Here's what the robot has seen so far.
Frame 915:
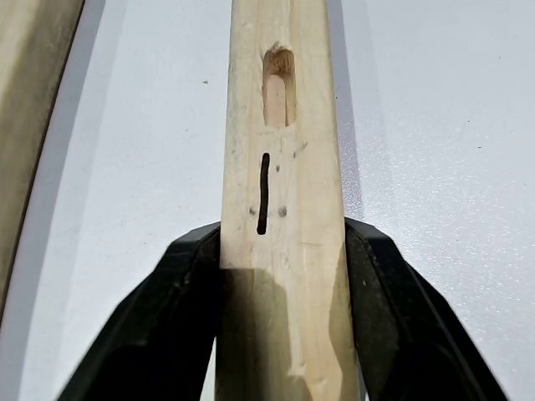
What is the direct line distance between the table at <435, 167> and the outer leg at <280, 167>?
about 71 mm
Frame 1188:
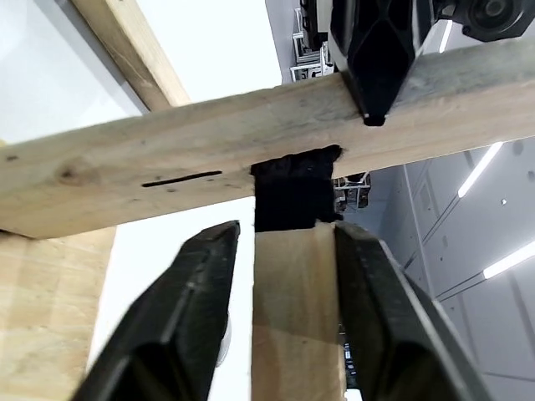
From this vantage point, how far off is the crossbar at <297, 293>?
about 81 mm
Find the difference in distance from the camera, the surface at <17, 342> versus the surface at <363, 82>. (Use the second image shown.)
about 36 mm
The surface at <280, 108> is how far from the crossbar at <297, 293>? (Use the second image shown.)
about 61 mm
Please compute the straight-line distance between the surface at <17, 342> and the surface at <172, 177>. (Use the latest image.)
about 111 mm
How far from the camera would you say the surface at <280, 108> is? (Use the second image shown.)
about 84 mm
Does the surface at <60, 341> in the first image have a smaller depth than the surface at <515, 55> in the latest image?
no
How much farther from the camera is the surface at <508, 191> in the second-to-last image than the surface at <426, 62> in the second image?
23 mm
